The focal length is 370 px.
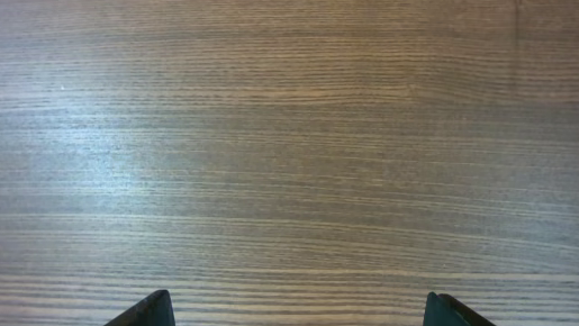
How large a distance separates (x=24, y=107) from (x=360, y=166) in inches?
10.27

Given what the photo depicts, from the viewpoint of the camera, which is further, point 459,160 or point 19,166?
point 19,166

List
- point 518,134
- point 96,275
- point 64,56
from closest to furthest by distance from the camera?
point 518,134 < point 96,275 < point 64,56

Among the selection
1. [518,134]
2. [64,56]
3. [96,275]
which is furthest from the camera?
[64,56]

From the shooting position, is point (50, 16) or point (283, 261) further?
point (50, 16)

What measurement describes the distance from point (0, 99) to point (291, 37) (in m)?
0.231

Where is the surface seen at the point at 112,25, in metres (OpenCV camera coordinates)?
(-0.135, -0.106, 0.290)

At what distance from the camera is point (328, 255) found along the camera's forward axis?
0.253 metres

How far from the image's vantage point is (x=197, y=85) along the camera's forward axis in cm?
27.7

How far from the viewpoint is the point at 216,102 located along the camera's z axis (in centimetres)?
27.4

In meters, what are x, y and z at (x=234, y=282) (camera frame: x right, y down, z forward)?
(-0.039, 0.085, 0.258)

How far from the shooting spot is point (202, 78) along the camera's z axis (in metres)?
0.277

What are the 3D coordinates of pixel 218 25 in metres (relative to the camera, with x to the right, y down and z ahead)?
(-0.053, -0.103, 0.280)

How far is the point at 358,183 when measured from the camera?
256 millimetres

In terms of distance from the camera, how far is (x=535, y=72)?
25.0 cm

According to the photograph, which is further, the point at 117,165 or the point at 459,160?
the point at 117,165

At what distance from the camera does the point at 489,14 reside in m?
0.258

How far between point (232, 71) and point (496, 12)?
0.644 feet

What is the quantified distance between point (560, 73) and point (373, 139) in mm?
139

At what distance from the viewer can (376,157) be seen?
0.841ft

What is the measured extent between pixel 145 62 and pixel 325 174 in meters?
0.161

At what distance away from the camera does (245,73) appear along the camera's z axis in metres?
0.274

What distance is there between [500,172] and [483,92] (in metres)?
0.058
